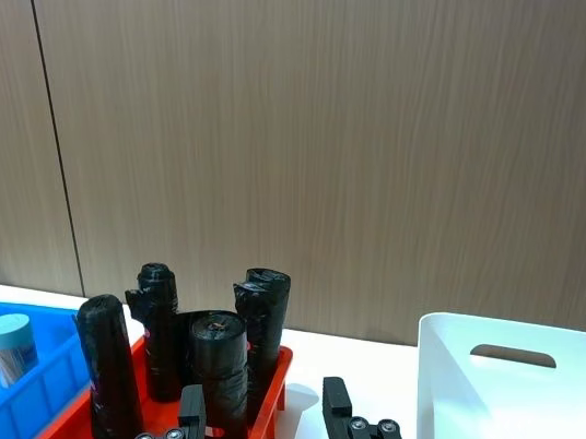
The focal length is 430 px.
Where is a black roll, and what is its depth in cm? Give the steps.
Location: (116, 415)
Edge pixels: (92, 382), (133, 376)
Apparent span = √((133 - 92)² + (382 - 376)²) = 41 px
Physical span ≈ 3.6 cm
Depth = focal length × physical span / apparent span = 430 × 3.6 / 41 = 37.8 cm
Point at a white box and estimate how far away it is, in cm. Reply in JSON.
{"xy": [512, 434], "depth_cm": 44.0}
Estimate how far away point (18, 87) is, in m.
0.657
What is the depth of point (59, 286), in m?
0.775
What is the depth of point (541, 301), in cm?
53.1
